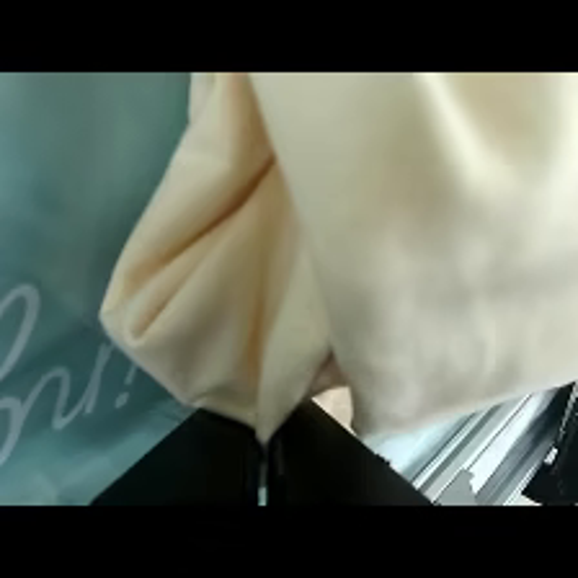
camera to pixel (42,158) distance pls
Roughly is fine.
98 mm.
Give the depth of pixel (55,339) relative to the camera. Roughly is fine.
113 mm.
Let me check the distance from pixel (122,91) to pixel (94,114). Roughly is fine.
6 mm.
Say the depth of pixel (122,91). Roughly is fine.
102 mm.
How far are pixel (148,96) and pixel (45,135) from each other? Roughly is fine.
19 mm.
What's the distance from my viewpoint to pixel (45,135)? Roughly is fine.
96 mm.
Could you estimate how far pixel (94,114) is from the camera? Roughly is fine.
100 mm.
